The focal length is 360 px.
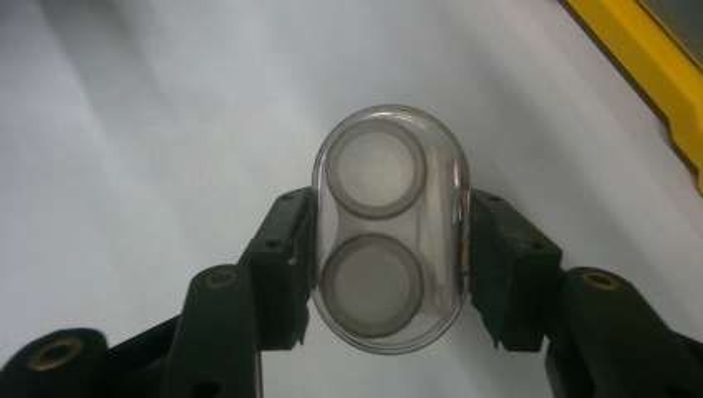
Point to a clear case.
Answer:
(390, 228)

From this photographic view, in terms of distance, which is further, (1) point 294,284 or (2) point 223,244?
(2) point 223,244

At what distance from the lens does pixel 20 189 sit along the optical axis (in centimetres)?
20.9

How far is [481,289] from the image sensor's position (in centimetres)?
8.2

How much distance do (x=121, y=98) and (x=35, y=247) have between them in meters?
0.10

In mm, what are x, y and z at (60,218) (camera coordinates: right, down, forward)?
(-165, 11, 203)

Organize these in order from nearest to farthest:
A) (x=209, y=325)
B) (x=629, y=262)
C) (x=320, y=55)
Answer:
1. (x=209, y=325)
2. (x=629, y=262)
3. (x=320, y=55)

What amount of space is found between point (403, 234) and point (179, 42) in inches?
7.70

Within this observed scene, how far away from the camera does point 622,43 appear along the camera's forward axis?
15.7 centimetres

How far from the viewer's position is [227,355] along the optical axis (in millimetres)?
50

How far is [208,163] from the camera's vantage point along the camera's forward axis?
0.20 metres

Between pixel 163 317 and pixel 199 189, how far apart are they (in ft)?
0.23

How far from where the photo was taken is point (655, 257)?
161 millimetres

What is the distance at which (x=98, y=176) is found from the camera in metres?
0.20

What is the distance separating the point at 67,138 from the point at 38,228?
0.176 ft

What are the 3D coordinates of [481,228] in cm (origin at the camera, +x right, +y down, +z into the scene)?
(3.0, 0.7, 8.3)

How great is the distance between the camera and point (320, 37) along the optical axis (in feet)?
0.64

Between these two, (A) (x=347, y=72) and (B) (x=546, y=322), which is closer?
(B) (x=546, y=322)
